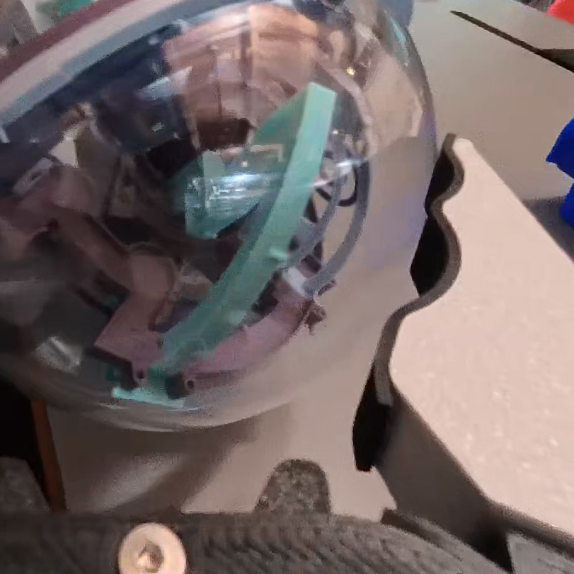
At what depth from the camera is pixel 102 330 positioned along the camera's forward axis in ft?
0.406

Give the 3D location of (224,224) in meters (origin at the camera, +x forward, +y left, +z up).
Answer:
(0.117, 0.014, 0.013)

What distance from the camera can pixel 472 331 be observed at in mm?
86

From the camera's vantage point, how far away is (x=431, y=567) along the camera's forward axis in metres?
0.060

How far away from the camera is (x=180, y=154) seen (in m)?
0.109

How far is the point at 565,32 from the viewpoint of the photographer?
751mm

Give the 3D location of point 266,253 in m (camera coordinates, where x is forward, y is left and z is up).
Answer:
(0.120, 0.005, 0.008)

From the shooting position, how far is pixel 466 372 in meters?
0.081

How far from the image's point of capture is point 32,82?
0.294 feet

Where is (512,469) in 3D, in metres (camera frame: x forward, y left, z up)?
(0.073, -0.022, -0.018)

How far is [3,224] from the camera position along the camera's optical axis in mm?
107

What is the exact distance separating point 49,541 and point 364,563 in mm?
28

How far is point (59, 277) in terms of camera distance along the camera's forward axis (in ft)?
0.379
